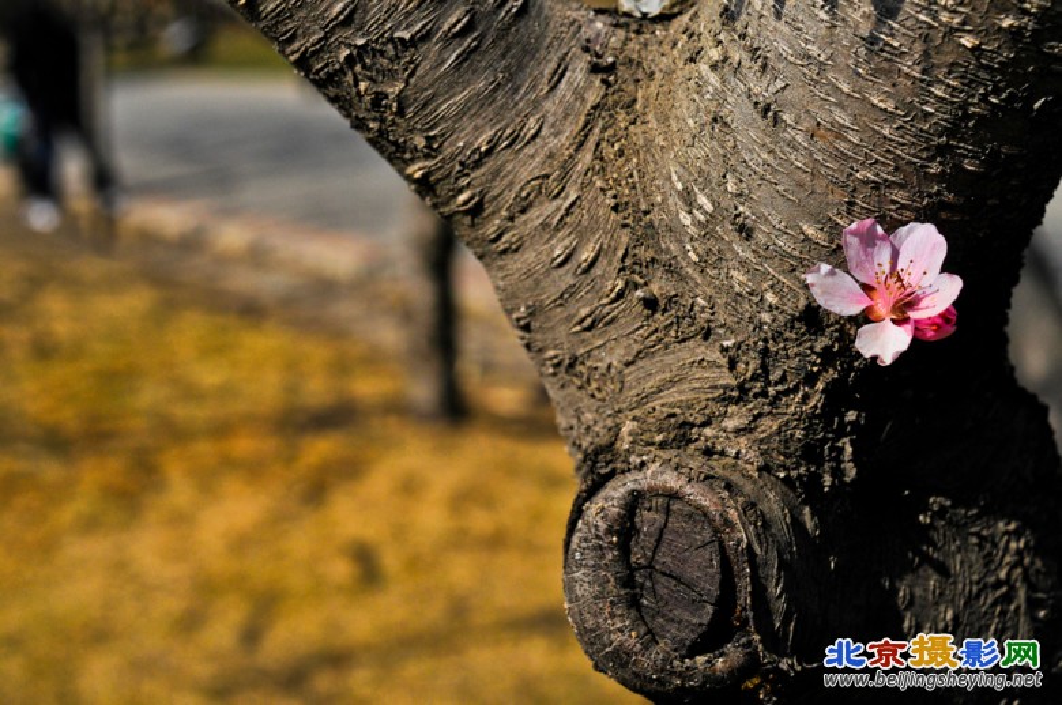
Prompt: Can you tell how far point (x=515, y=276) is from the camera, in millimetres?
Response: It's about 446 mm away.

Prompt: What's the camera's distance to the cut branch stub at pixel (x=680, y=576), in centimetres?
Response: Around 43.5 cm.

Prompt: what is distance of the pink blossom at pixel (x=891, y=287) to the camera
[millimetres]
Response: The pink blossom at pixel (x=891, y=287) sits about 425 mm away.

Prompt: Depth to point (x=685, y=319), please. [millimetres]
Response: Estimated at 436 mm.

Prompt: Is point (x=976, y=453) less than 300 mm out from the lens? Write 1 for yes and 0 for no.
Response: 0

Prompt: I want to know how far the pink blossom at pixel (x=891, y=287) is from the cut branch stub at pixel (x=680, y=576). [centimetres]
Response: My estimate is 9.4 cm.

